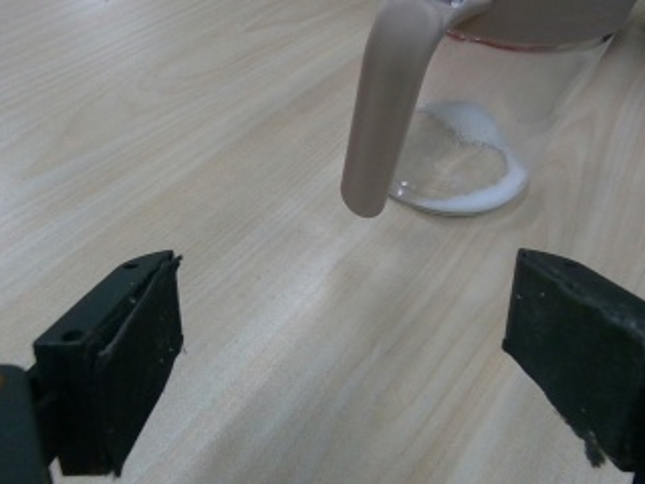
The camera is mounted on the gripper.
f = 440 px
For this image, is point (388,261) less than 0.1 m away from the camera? Nope
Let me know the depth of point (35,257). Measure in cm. 16.5 cm
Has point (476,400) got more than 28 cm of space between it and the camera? Nope
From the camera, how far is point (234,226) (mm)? 180 mm
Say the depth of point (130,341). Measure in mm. 72 mm
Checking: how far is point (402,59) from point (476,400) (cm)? 10.6 cm
